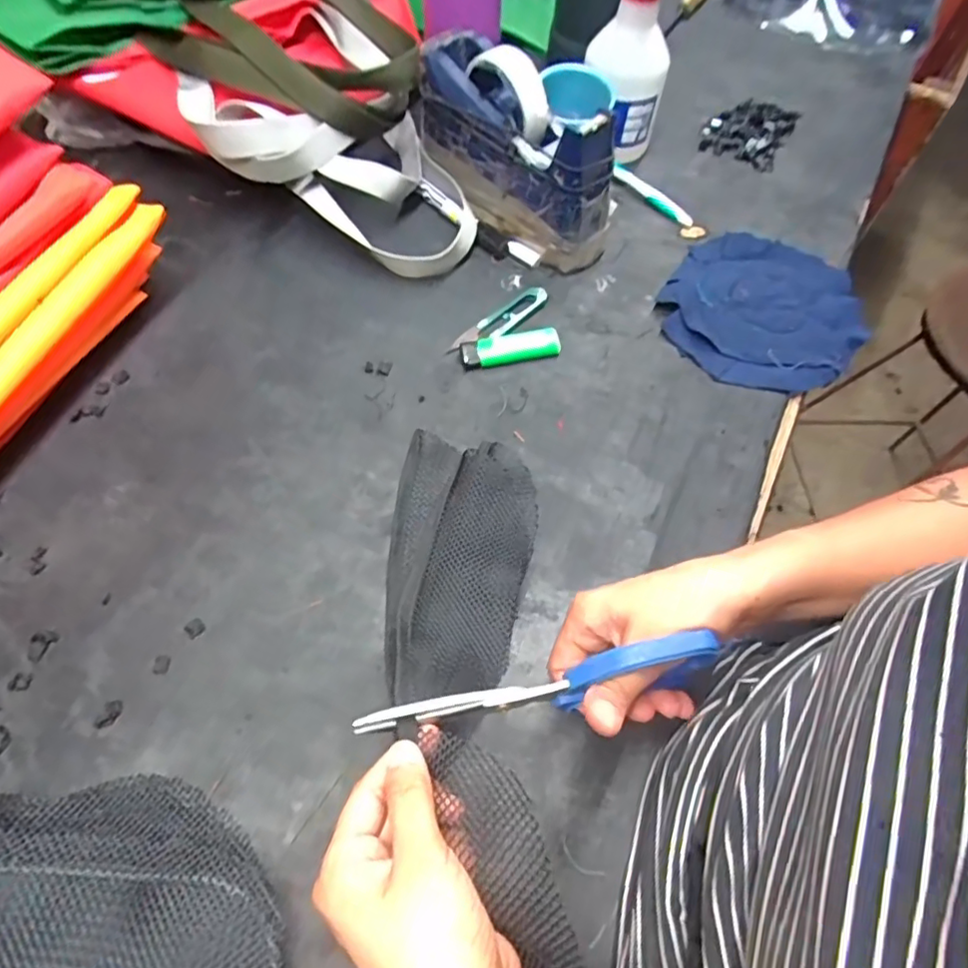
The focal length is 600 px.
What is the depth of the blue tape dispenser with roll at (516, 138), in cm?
53.3
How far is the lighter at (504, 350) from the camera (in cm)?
49.1
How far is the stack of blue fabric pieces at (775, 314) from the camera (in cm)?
52.3
